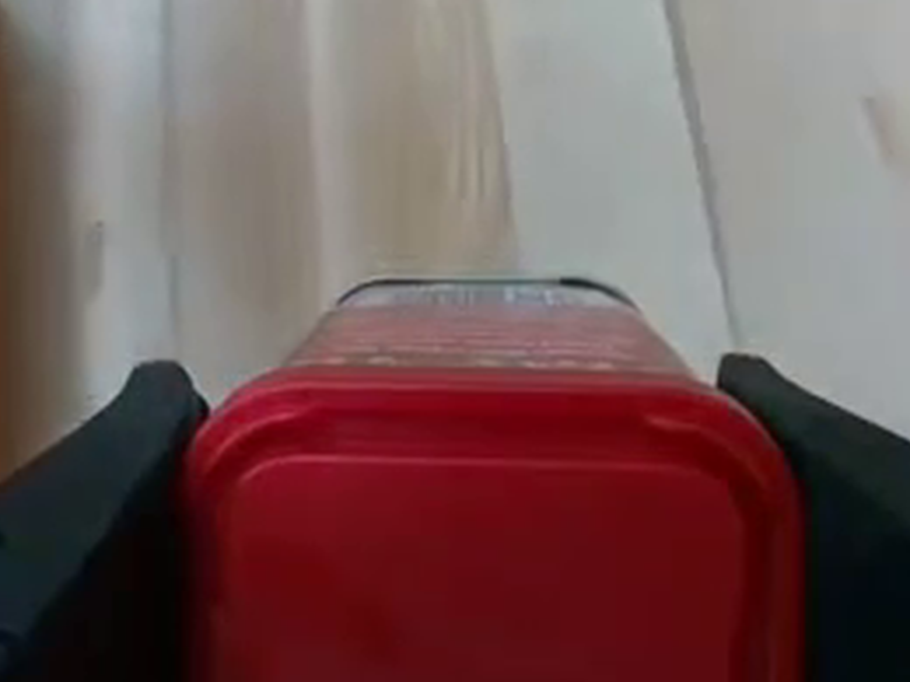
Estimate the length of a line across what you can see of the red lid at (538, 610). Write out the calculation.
True span ≈ 4.2 cm
Opposite edges: (194, 603), (796, 616)
Apparent span = sqrt((796 - 194)^2 + (616 - 603)^2) = 602 px
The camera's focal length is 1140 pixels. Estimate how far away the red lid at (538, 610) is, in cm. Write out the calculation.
Distance = focal length * true span / apparent span = 1140 * 4.2 / 602 = 8.0 cm
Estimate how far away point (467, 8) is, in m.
0.281
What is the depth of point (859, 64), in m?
0.276
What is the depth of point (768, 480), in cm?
7.7
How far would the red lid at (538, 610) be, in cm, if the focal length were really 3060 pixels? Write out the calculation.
Distance = focal length * true span / apparent span = 3060 * 4.2 / 602 = 21.3 cm
